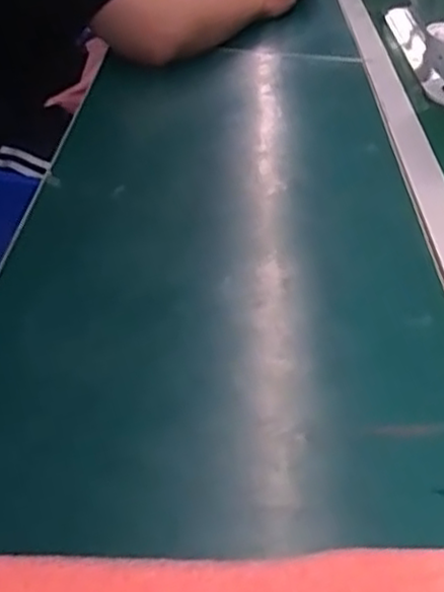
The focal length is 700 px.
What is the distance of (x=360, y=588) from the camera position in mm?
349

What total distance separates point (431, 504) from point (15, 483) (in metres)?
0.24

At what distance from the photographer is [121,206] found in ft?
2.03

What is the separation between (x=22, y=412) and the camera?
1.470ft

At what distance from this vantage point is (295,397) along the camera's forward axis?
0.47 metres

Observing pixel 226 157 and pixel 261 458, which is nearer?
pixel 261 458

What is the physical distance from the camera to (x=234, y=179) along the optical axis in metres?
0.67

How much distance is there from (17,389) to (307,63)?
2.109ft

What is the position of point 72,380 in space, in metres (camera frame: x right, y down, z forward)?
(-0.097, 0.054, 0.470)

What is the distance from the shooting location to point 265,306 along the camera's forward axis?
54.7 centimetres

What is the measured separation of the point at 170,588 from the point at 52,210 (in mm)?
366

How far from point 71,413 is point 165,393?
61 mm

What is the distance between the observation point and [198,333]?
529mm

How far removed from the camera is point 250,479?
0.42 m

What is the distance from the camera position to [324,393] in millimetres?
475

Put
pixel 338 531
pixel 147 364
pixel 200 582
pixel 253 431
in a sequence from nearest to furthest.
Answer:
pixel 200 582, pixel 338 531, pixel 253 431, pixel 147 364

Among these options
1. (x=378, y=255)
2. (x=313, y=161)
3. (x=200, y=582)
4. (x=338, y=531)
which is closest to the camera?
(x=200, y=582)

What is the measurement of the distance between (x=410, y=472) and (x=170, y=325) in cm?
20.5

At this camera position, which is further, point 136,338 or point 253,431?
point 136,338

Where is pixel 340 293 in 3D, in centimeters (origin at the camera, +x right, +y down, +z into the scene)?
(9.3, -0.2, 54.6)

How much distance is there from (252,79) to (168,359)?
498mm

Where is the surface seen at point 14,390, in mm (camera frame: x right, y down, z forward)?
(-130, 59, 460)
